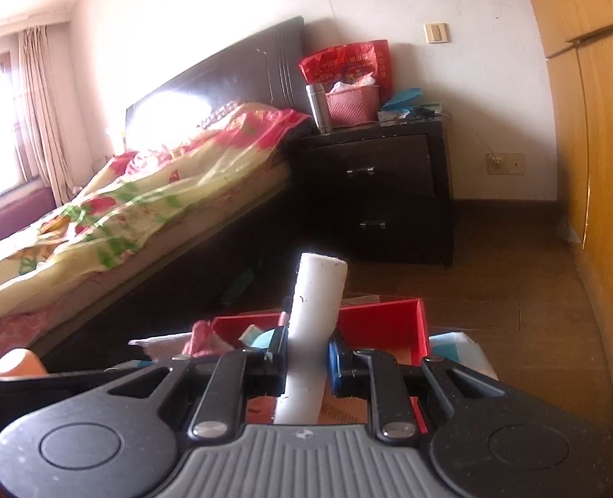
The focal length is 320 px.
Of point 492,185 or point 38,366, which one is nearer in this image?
point 38,366

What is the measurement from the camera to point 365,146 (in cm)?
92.6

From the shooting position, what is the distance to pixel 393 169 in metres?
0.92

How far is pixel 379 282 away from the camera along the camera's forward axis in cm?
100.0

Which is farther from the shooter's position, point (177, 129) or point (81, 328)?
point (177, 129)

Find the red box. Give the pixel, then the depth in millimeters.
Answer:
[387,318], 366 millimeters

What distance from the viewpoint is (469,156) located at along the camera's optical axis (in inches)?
43.76

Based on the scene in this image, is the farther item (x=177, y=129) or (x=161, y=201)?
(x=177, y=129)

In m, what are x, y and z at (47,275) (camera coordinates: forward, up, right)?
(0.438, -0.044, -0.469)

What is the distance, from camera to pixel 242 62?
4.247 ft

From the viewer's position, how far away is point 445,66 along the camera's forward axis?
39.17 inches

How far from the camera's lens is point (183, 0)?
1351 millimetres

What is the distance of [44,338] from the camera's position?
1.411ft

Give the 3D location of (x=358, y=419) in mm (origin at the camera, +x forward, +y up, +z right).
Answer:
(288, -171, 52)

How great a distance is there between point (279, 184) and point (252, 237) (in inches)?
8.79

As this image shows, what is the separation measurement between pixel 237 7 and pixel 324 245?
1279mm

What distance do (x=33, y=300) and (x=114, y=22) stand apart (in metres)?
2.44

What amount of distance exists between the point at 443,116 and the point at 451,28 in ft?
1.27
